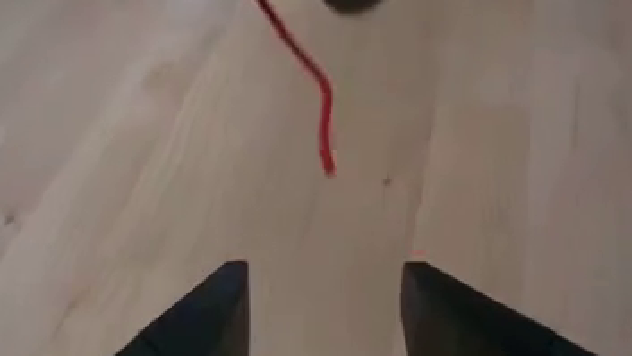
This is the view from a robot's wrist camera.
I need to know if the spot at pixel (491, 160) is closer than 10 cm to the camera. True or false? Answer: False
